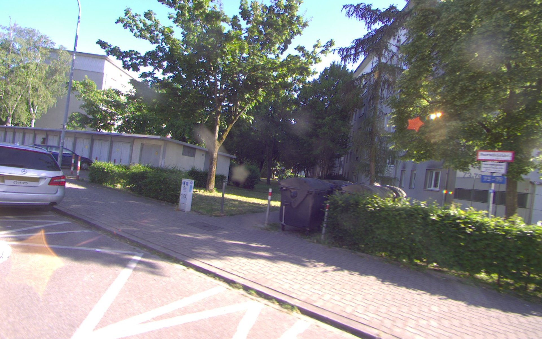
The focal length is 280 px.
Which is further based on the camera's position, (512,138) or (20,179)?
(512,138)

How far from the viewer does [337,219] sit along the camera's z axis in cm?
637

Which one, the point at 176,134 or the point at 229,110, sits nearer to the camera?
the point at 229,110

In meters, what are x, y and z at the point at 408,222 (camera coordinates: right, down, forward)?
(2.72, 0.88, 5.57)

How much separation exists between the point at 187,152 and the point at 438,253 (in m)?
16.1

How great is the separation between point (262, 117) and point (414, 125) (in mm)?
20421

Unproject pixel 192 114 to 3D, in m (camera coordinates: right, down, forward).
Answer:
(-3.88, -2.92, 13.47)

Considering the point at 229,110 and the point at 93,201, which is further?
the point at 229,110

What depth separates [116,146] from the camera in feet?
66.7

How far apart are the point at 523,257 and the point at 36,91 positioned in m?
57.2

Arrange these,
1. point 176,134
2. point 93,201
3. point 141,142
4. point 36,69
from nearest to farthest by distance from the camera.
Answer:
point 93,201
point 141,142
point 176,134
point 36,69

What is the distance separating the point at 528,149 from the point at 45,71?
168ft

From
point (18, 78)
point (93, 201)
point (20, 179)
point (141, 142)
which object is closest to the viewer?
point (20, 179)

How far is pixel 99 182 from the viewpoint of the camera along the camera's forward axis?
12.0m

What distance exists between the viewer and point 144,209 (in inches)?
322

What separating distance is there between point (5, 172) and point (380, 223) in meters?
7.51

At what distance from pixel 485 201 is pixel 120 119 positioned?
36016 mm

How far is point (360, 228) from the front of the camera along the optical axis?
605 centimetres

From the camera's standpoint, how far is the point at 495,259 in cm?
482

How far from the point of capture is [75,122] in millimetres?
33408

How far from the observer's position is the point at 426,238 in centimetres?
536

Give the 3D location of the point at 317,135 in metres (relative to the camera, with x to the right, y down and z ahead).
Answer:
(5.00, -4.44, 30.80)

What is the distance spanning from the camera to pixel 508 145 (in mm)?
7152
